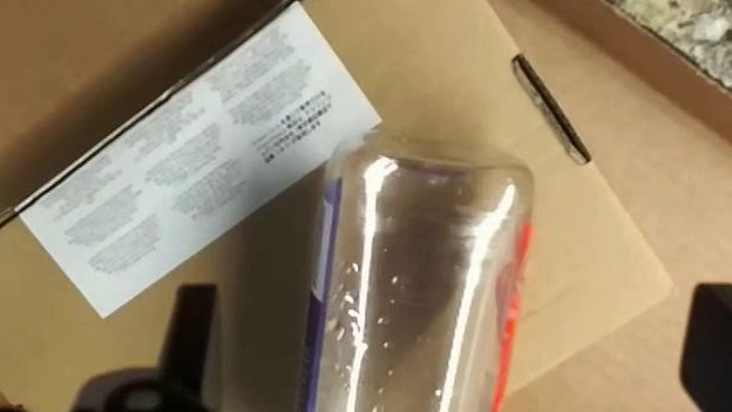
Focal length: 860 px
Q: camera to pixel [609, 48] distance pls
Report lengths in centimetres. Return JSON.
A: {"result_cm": 31.9}
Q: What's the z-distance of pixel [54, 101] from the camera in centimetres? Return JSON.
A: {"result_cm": 32.2}
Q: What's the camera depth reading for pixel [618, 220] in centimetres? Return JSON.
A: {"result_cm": 30.9}
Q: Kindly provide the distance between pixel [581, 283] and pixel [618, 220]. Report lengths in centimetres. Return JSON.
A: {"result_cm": 2.6}
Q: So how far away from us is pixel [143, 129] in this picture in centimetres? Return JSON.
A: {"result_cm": 29.9}
